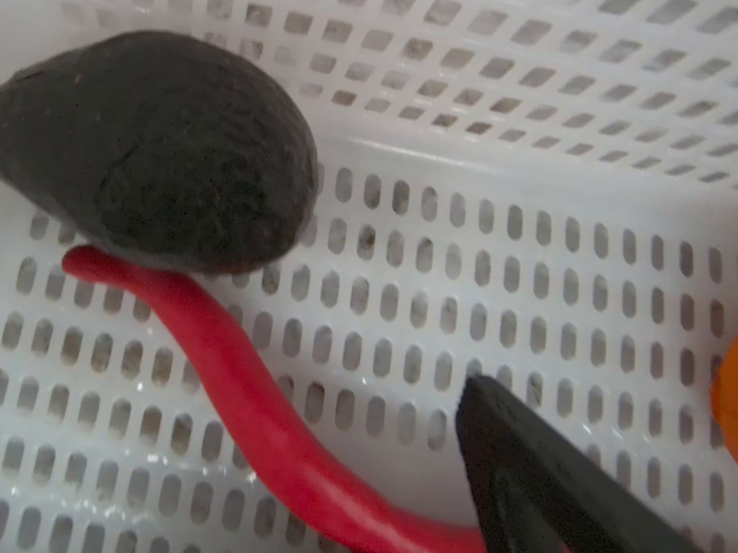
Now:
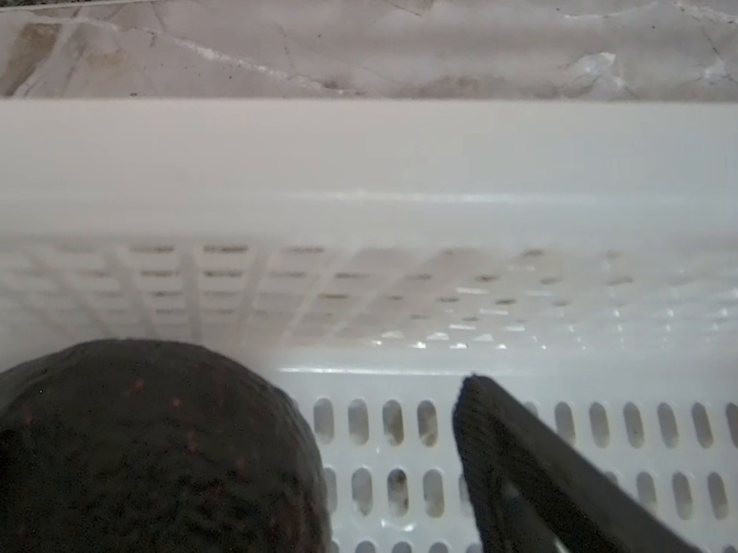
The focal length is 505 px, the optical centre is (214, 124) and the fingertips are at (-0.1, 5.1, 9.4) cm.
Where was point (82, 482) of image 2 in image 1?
[151, 93]
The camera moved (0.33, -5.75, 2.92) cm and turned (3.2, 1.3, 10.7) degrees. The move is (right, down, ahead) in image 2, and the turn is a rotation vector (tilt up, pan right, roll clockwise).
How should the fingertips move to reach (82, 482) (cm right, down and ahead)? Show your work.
Same point in image 1: (151, 93)
Lens distortion: small
Without the rotation = (151, 93) rotated by (-3.2, -1.3, -10.7) degrees = (137, 134)
Disparity in y = 134 - 482 = -348 px
Pixels from centre = 134 - 124 = 10 px
Depth = (focal length * move down - pixels from centre * move ahead) / disparity = (505 * (-5.75) - 10 * 2.92) / (-348) = (-2903.75 - 29.2) / (-348) = -2932.95 / (-348) = 8.4 cm
Right of the camera: about -2.2 cm
Down from the camera: about 5.6 cm
Offset = (right, down, depth) - fingertips = (-2.2, 5.6, 8.4) - (-0.1, 5.1, 9.4) = (-2.1, 0.5, -1.0) cm
Is that point where the fingertips would close? maybe
